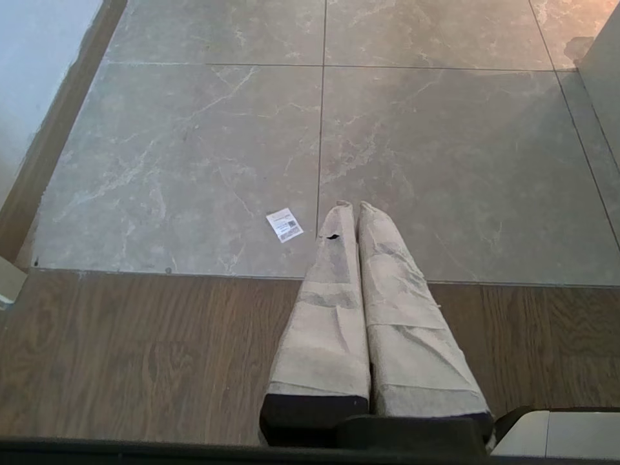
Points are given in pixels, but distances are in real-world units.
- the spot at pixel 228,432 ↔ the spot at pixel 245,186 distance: 49.3 centimeters.
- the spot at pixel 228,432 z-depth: 66.7 centimeters.
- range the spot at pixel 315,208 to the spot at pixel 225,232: 19.4 centimeters.
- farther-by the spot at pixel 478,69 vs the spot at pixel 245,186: 19.1 centimeters.
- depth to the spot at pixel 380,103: 105.5 centimeters.
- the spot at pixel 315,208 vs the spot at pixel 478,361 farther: The spot at pixel 315,208.
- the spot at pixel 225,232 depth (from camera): 86.3 centimeters.
